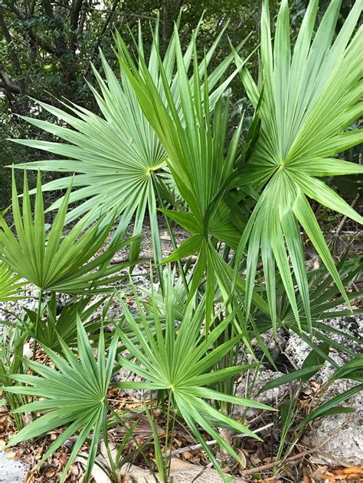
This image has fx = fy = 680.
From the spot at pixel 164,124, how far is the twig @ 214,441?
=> 0.86 metres
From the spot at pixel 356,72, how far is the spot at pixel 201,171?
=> 0.37 metres
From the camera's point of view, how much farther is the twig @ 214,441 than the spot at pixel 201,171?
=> 0.33 metres
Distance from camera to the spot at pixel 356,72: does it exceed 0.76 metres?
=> yes
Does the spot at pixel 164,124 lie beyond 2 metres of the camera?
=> no
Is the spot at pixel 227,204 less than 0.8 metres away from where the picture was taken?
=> no
